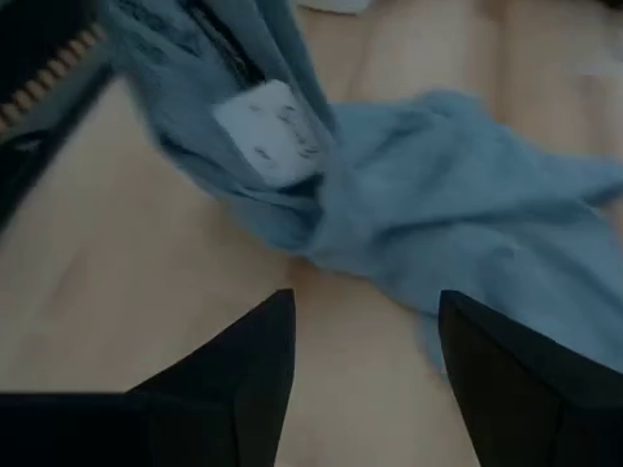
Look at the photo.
Determine the axial distance between the fingertips and the cloth at <438, 208>. (Unit: cm) Round it. Just the number.
16
Is the cloth at <438, 208> to the gripper's left or to its right?
right
